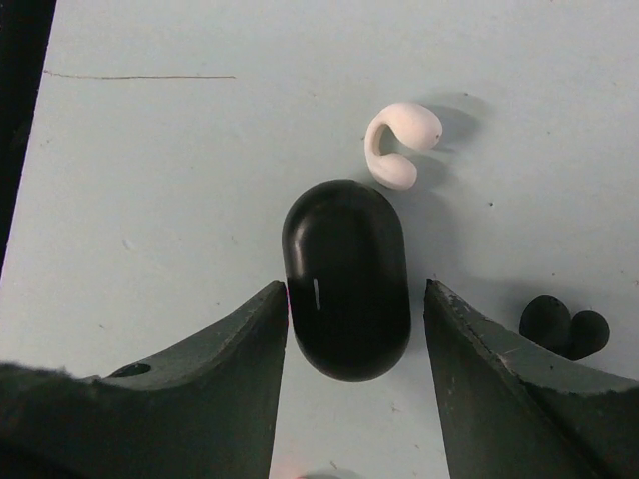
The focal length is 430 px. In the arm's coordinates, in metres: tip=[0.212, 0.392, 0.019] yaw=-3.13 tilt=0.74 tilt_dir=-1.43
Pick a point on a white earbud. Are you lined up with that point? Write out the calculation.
White earbud: at (413, 122)
Where the gripper would land if lowered vertically: (355, 290)
Error right in the picture ~ 0.019 m
Error up in the picture ~ 0.056 m
Picture right, in the arm's axes = (cos(yaw), sin(yaw)) = (cos(-3.13), sin(-3.13)) = (-1.000, -0.012)
Picture up, in the arm's axes = (-sin(yaw), cos(yaw)) = (0.012, -1.000)
Move = error right * picture right + error up * picture up = 0.019 * (-1.000, -0.012) + 0.056 * (0.012, -1.000) = (-0.018, -0.056) m
Target = tip + move = (0.212, 0.392) + (-0.018, -0.056) = (0.194, 0.336) m
Length of the move = sqrt((-0.018)**2 + (-0.056)**2) = 0.059 m
Lined up (within 0.02 m)? 0.059 >= 0.02, so no
